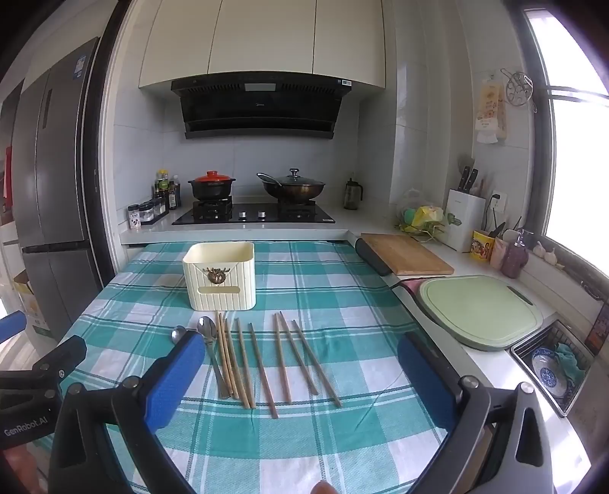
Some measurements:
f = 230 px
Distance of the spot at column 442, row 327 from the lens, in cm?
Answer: 38.6
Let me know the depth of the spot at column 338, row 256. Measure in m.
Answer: 0.848
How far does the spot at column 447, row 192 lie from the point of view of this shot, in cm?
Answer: 86.1
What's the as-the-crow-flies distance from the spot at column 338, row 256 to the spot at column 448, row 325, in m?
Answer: 0.517
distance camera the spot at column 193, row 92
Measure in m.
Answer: 0.878
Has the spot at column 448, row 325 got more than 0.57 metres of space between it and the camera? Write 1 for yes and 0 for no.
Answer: 0
